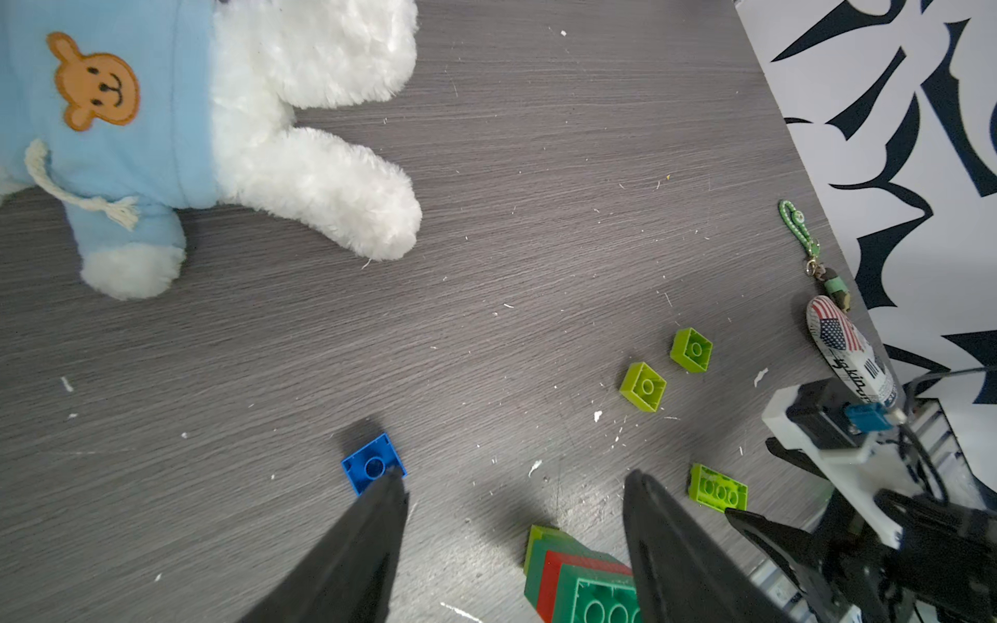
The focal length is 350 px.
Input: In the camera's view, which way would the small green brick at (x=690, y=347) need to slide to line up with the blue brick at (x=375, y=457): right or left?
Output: left
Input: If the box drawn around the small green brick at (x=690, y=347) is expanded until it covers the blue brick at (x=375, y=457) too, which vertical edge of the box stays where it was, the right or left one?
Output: right
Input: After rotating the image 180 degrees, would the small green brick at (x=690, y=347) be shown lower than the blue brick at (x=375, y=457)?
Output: yes
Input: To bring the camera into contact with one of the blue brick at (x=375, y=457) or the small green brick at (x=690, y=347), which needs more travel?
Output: the small green brick
